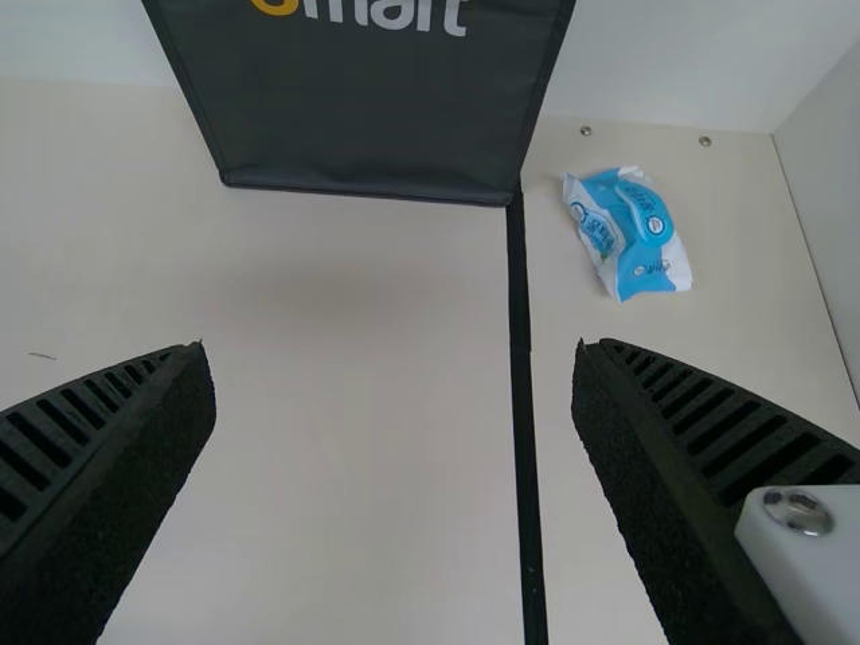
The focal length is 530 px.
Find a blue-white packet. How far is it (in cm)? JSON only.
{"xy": [632, 241], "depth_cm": 46.1}
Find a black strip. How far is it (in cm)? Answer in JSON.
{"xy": [518, 272], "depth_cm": 50.6}
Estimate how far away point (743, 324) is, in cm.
50.1
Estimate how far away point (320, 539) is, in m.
0.392
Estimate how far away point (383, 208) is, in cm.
52.4
